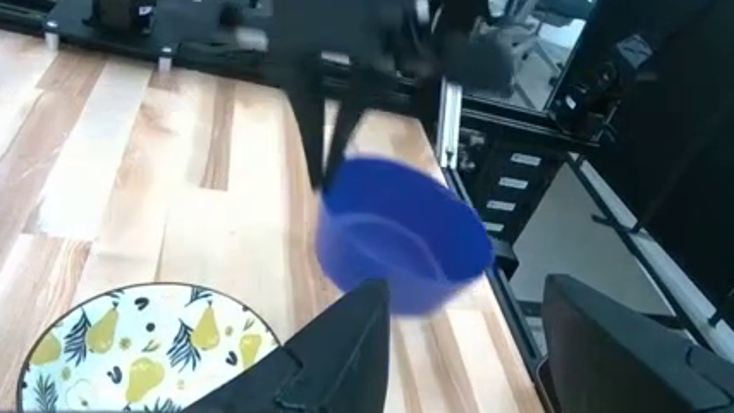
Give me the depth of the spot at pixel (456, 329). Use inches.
17
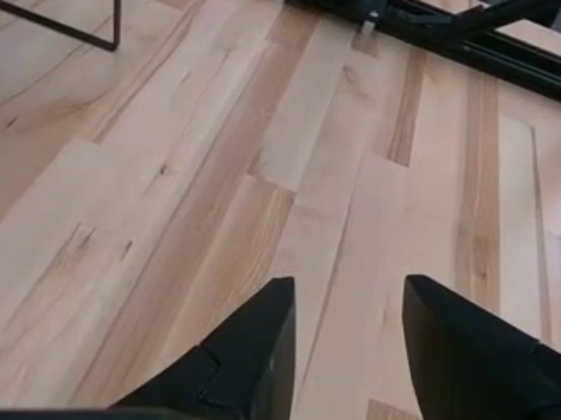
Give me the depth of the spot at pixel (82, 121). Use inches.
17
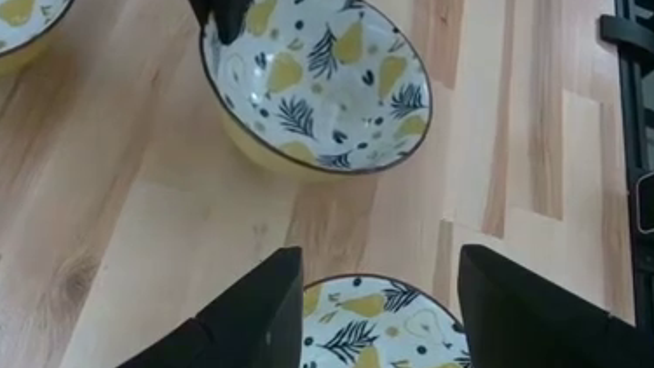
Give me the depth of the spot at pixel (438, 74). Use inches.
16
